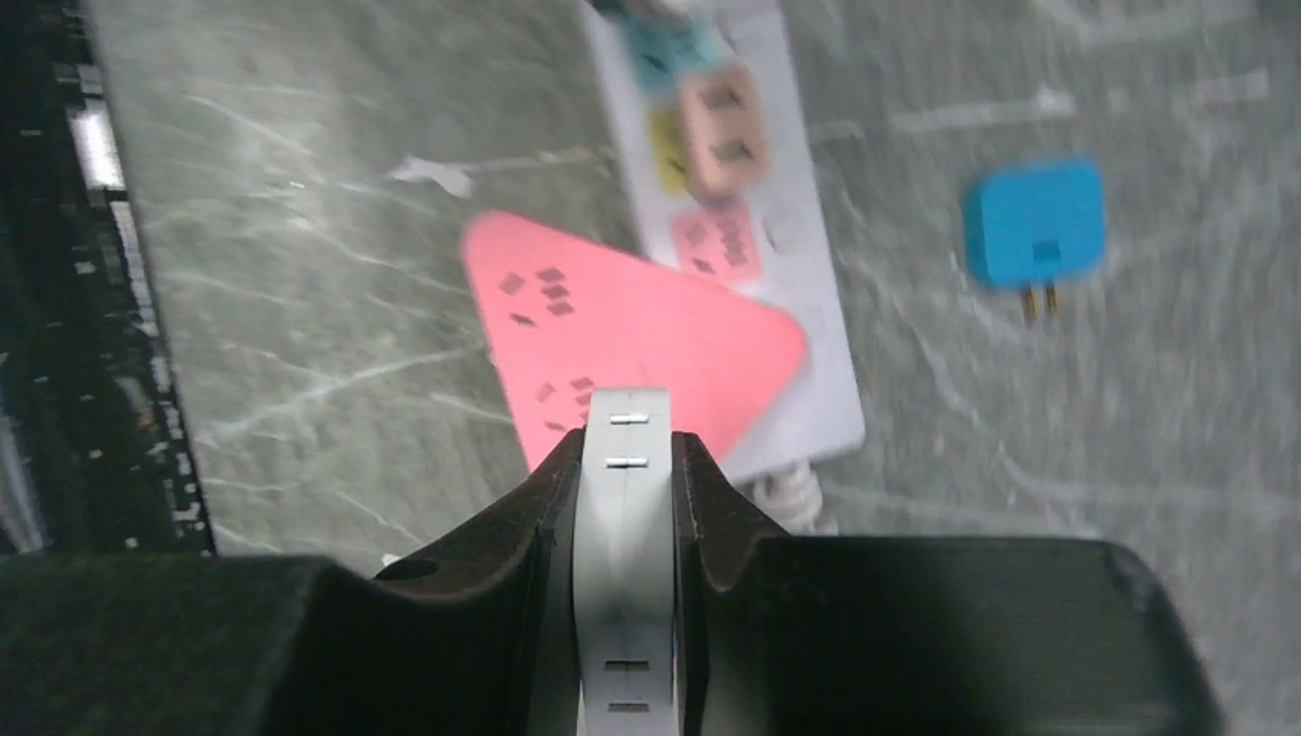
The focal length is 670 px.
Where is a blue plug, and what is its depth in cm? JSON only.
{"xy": [1036, 207], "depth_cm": 31.6}
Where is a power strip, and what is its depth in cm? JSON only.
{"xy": [747, 241], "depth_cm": 28.1}
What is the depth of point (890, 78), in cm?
31.3
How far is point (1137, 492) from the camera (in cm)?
36.6
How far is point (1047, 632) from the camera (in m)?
0.03
